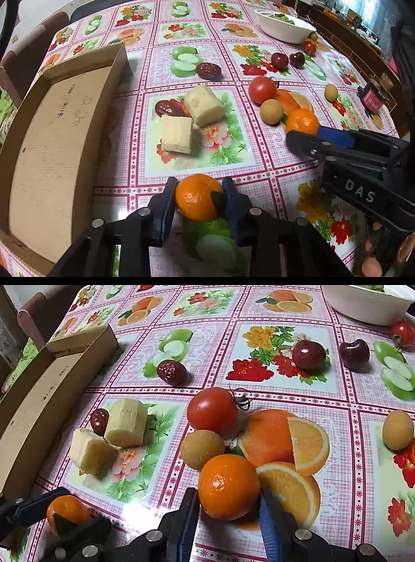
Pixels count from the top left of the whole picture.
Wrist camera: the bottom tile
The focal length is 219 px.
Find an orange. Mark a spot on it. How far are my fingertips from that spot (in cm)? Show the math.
Where the fingertips would meet: at (228, 498), depth: about 12.9 cm
Orange: at (229, 486), depth: about 10.3 cm
Forward = object depth - fingertip depth = 10.3 - 12.9 = -2.6 cm
Right of the fingertips: about 0.0 cm
Down from the fingertips: about -1.3 cm
Total distance = sqrt(forward^2 + right^2 + down^2) = sqrt((-2.6)^2 + 0.0^2 + (-1.3)^2) = 2.9 cm
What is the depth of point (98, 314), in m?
0.349
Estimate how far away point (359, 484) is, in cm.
12.0
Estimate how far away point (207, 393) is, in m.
0.145
